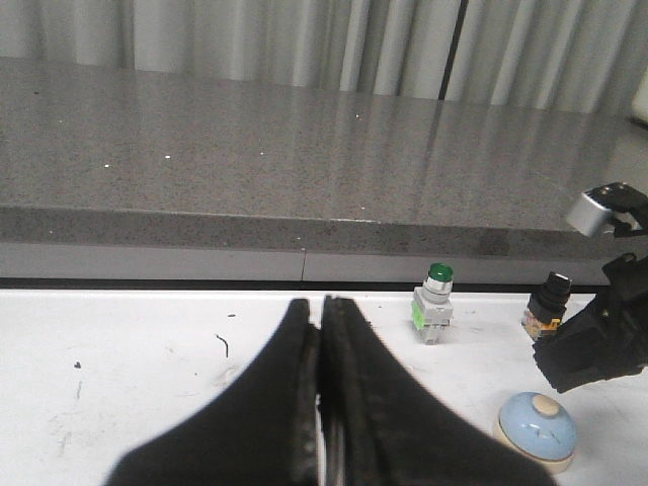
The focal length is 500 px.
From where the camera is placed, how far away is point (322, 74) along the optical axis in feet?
3.66

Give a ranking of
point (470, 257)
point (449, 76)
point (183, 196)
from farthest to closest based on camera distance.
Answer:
point (449, 76)
point (470, 257)
point (183, 196)

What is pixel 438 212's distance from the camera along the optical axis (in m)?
0.58

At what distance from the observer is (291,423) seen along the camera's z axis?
0.07 meters

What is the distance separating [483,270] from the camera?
0.60 m

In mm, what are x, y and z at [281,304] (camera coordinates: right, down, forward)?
(-47, 92, 543)

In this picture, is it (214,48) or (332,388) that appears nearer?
(332,388)

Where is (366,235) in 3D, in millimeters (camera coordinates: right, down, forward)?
(45, 16, 545)

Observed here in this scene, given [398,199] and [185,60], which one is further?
[185,60]

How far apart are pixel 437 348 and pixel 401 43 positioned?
30.67 inches

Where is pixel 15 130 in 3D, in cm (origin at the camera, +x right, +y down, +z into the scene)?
(-39.8, -11.6, 64.5)

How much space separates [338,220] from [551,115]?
32.75 inches

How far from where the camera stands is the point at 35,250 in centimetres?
49.7

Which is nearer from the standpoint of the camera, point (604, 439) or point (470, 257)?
point (604, 439)

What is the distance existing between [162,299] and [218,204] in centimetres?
11.5

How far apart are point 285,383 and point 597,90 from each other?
1.34 metres

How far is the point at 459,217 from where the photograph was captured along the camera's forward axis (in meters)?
0.58

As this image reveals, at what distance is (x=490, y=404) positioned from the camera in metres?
0.45

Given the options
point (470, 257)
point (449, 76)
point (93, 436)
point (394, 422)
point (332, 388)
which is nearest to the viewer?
point (394, 422)

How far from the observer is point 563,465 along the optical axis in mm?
390

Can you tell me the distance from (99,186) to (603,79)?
3.767 ft

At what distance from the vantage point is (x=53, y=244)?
496 millimetres

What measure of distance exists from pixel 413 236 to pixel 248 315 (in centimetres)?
19.9
